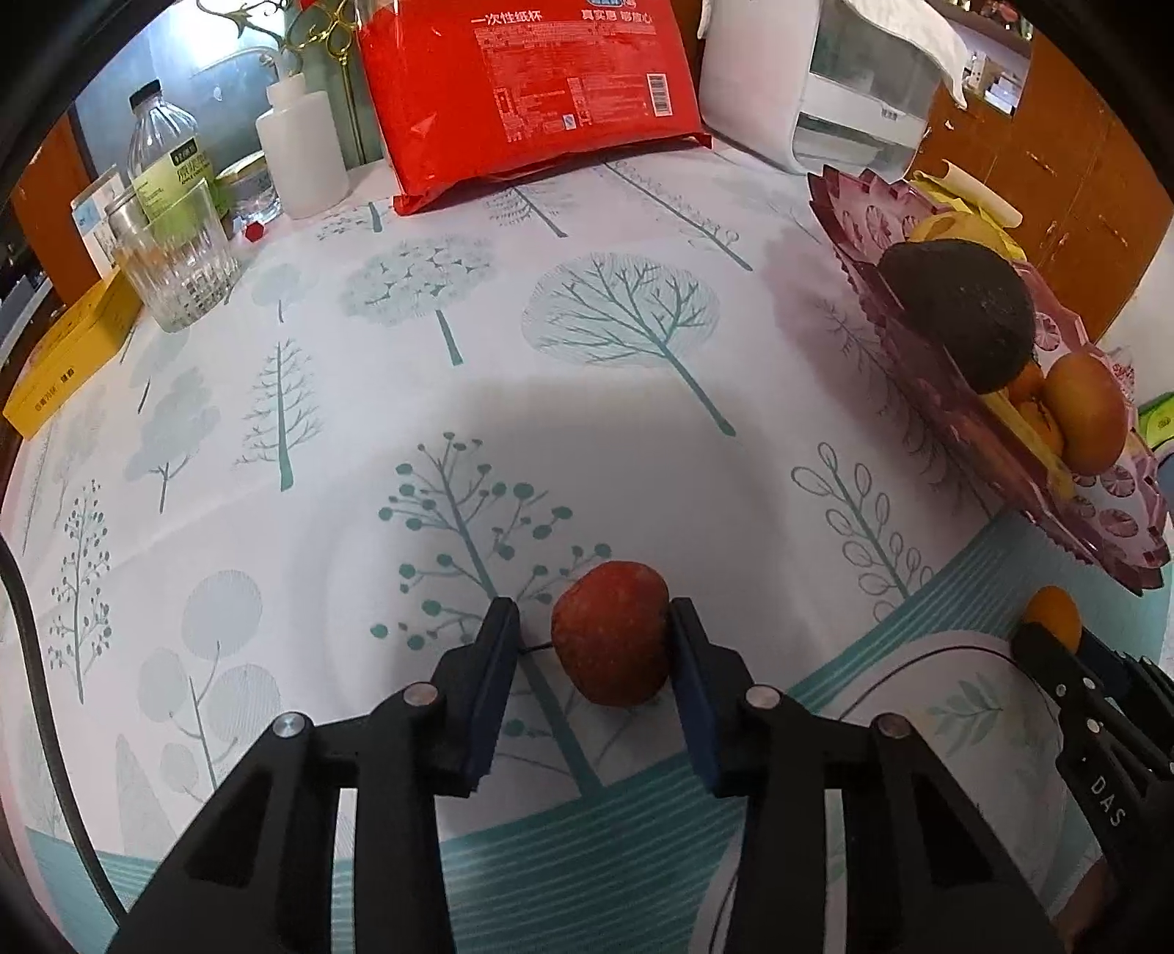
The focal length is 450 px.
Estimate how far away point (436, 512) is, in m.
0.144
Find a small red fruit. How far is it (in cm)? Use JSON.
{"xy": [613, 632], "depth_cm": 9.7}
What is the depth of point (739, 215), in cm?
25.7
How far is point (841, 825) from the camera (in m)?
0.095
